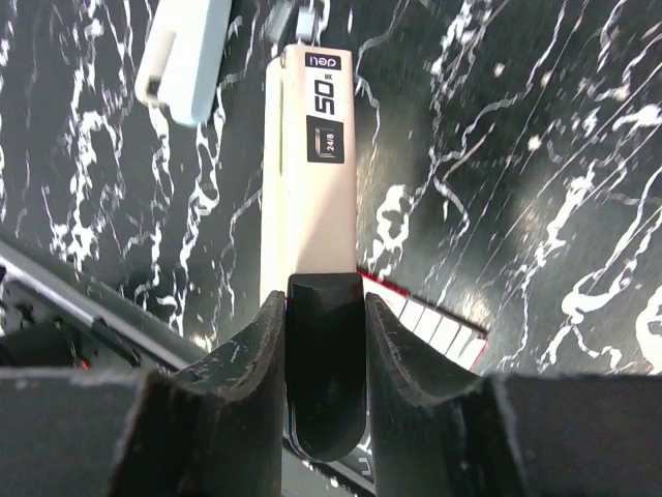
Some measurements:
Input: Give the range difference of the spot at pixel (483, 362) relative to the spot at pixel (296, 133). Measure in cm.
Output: Close to 14.0 cm.
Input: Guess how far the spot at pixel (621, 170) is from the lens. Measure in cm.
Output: Roughly 22.7 cm.
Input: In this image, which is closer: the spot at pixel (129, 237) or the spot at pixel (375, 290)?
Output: The spot at pixel (375, 290), I think.
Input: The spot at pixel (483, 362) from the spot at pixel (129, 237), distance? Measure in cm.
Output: Around 32.5 cm.
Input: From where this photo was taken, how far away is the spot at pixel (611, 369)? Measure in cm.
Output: Its depth is about 24.7 cm.
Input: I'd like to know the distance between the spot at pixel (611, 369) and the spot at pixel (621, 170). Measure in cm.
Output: About 12.0 cm apart.
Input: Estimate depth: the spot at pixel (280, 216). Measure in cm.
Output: It's about 15.5 cm away.
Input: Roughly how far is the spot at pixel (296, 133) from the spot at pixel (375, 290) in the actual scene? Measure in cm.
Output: Estimated: 16.8 cm.
